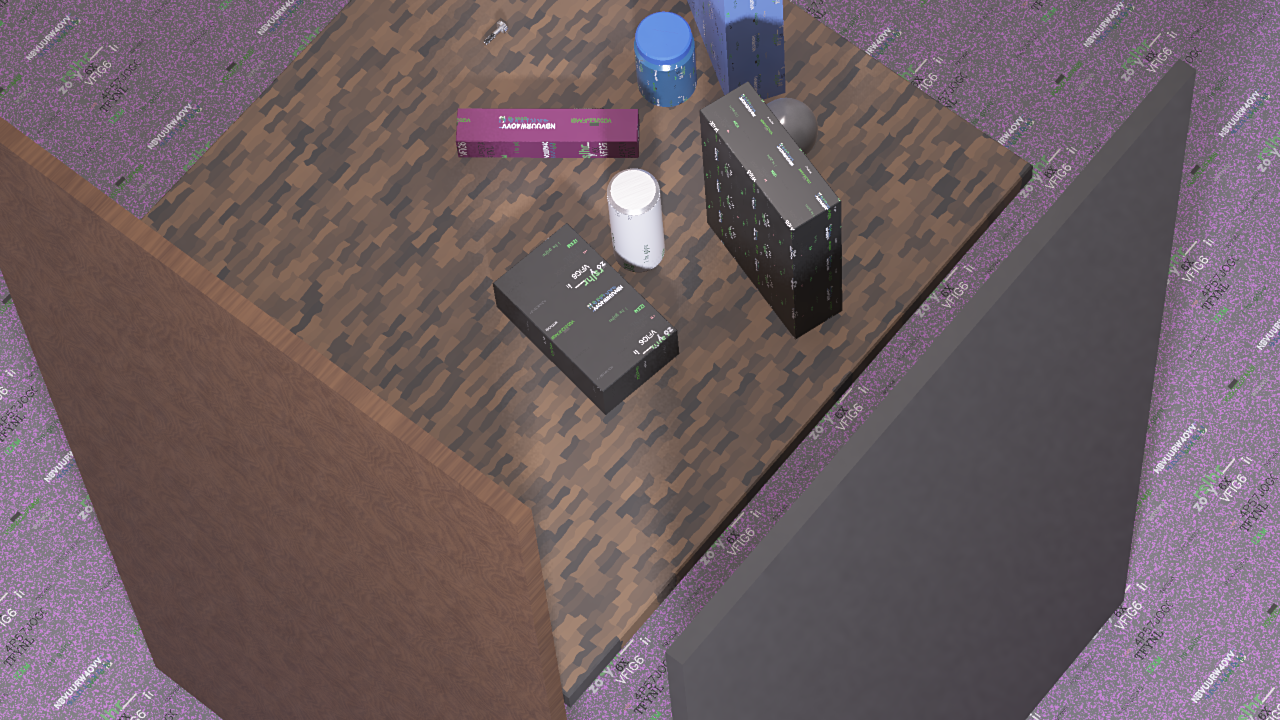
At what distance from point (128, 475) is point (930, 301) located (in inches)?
49.02

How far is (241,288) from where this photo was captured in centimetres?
451.6

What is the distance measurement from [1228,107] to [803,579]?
5.674 feet

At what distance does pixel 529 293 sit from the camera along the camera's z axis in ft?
14.55

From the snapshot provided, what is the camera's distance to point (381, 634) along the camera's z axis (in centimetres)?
446.4

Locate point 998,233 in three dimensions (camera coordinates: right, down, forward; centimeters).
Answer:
(45.2, -16.0, 555.1)

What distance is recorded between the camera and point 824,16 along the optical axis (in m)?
5.70

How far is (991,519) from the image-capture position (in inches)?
178.67

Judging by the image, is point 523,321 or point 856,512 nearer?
point 856,512

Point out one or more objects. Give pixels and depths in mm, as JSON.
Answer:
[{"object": "box", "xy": [547, 133], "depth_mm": 4538}]

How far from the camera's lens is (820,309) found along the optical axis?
443.7 centimetres

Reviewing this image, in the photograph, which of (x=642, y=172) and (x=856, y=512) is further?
(x=642, y=172)

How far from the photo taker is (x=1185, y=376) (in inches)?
214.68

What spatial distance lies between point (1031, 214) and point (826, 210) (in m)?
1.34

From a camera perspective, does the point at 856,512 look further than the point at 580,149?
No

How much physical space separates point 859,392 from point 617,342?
3.605 feet

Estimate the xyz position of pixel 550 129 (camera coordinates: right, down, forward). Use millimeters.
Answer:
(-92, -238, 4539)

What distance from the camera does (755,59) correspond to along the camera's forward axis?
450.3 cm
